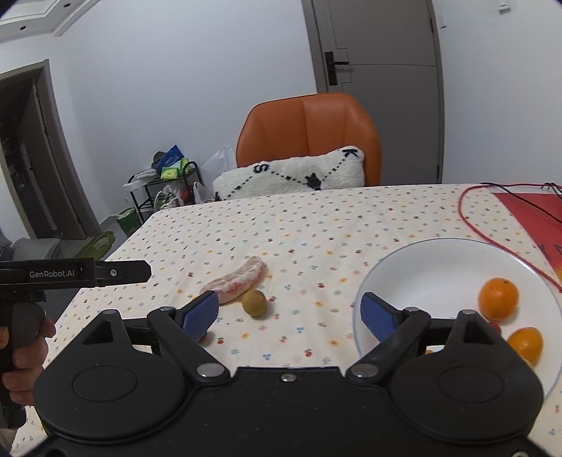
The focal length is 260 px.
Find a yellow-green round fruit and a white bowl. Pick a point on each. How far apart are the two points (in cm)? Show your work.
Yellow-green round fruit: at (253, 302), depth ≈ 25.1 cm
White bowl: at (421, 274), depth ≈ 24.2 cm
Offset in the image plane ≈ 17.3 cm
Depth offset = 25.1 − 24.2 = 0.9 cm
Distance = √(offset in the image plane² + depth offset²) = √(17.3² + 0.9²) = 17.3 cm
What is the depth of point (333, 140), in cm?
84.4
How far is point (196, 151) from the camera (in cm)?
192.9
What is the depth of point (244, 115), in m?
1.731
